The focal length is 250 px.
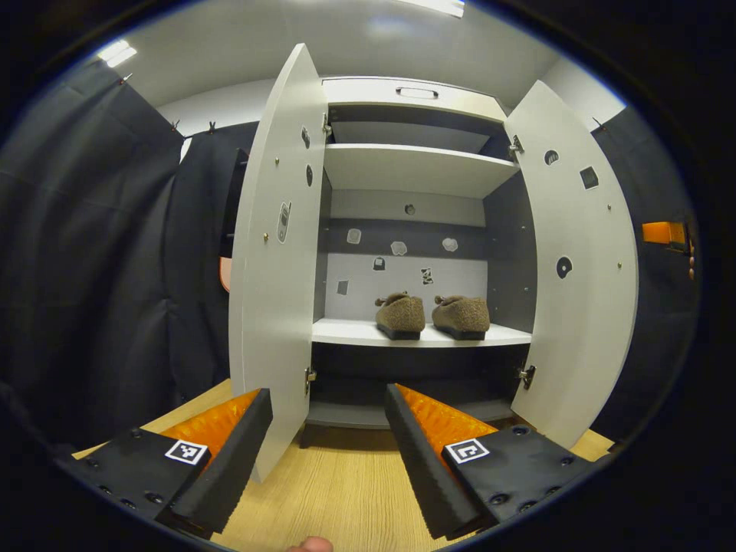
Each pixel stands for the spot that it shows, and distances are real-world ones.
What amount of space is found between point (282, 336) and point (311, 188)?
277 mm

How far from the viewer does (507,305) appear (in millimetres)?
583

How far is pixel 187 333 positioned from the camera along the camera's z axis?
0.809 m

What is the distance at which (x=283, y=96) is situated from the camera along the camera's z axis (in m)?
0.214

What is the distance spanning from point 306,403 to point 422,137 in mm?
854

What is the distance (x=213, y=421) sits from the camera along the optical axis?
0.082 meters

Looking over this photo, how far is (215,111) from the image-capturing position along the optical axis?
85.4cm

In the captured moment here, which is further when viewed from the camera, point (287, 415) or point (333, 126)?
point (333, 126)

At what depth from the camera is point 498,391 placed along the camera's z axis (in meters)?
0.519

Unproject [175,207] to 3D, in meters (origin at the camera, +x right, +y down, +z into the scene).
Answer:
(-0.807, -0.347, 0.770)

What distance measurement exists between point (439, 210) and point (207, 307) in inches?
39.67

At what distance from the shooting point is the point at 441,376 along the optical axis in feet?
2.213

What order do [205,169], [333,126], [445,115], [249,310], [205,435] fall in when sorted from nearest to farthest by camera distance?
[205,435], [249,310], [445,115], [333,126], [205,169]

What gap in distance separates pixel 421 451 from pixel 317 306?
0.528 metres

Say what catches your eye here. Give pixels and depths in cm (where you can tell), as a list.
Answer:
- white shoe cabinet (413, 165): 56.3 cm
- top drawer (417, 93)

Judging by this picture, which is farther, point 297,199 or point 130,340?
point 130,340

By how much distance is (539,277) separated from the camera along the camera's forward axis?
440mm

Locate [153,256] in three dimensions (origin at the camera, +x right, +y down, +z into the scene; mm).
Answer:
(-824, -94, 683)
